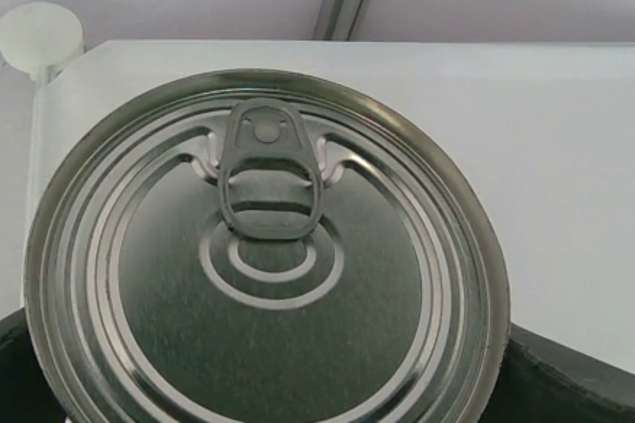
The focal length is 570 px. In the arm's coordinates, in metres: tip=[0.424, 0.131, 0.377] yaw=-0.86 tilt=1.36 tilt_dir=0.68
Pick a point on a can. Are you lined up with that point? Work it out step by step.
Can: at (267, 300)
Where the gripper would land if lowered vertically: (252, 300)
Error right in the image ≈ -0.005 m, after correcting for the viewing angle (in raw pixels, the point is right of the landing spot)
Error up in the image ≈ -0.021 m
Image right, in the arm's axes = (cos(yaw), sin(yaw)) = (cos(-0.86), sin(-0.86)) = (0.652, -0.758)
Image up, in the arm's axes = (-sin(yaw), cos(yaw)) = (0.758, 0.652)
Move = error right × image right + error up × image up = -0.005 × (0.652, -0.758) + (-0.021) × (0.758, 0.652) = (-0.019, -0.010) m
Target = tip + move = (0.424, 0.131) + (-0.019, -0.010) = (0.405, 0.121) m
Distance to move = √((-0.019)² + (-0.010)²) = 0.021 m
Lined up (within 0.02 m)? 0.021 ≥ 0.02, so no
